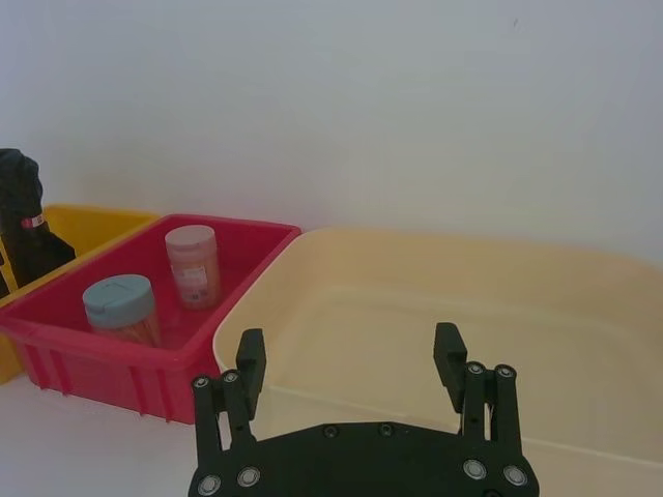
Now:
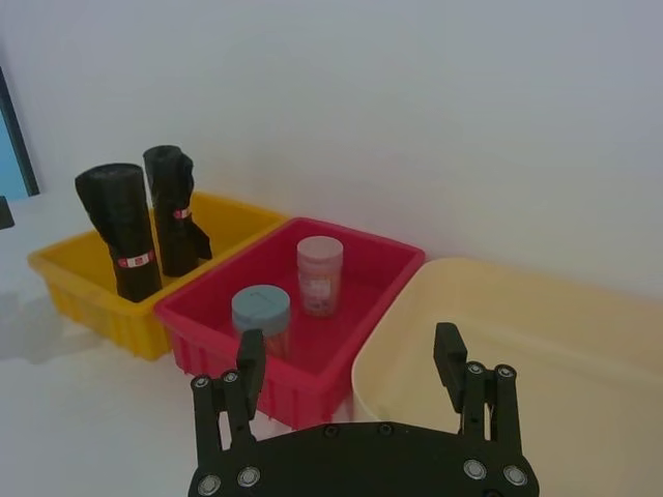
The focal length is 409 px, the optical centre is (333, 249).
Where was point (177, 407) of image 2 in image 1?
[33, 424]
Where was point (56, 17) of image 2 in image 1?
out of view
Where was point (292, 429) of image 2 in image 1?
[168, 417]
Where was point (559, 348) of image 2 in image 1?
[431, 298]
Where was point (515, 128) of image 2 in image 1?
[357, 97]
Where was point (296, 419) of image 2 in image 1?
[169, 405]
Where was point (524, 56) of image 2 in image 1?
[352, 28]
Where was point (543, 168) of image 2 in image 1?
[388, 131]
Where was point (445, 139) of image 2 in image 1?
[298, 114]
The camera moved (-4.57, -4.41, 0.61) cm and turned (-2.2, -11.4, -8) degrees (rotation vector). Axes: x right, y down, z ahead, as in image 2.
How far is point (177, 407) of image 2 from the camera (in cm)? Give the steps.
Same point in image 1: (33, 424)
Lens distortion: small
With the camera's turn undone = (33, 424) rotated by (2.2, 11.4, 8) degrees = (129, 354)
Parallax in y = 354 − 407 = -53 px
Pixels from centre = 354 − 249 = 105 px
Depth = (focal length × move down − pixels from centre × move ahead) ÷ parallax = (409 × (-4.41) − 105 × 0.61) ÷ (-53) = (-1803.69 − 64.05) ÷ (-53) = -1867.74 ÷ (-53) = 35.2 cm
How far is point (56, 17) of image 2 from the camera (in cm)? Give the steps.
Same point in image 1: out of view, so can't triangulate
Estimated depth ≈ 61.4 cm
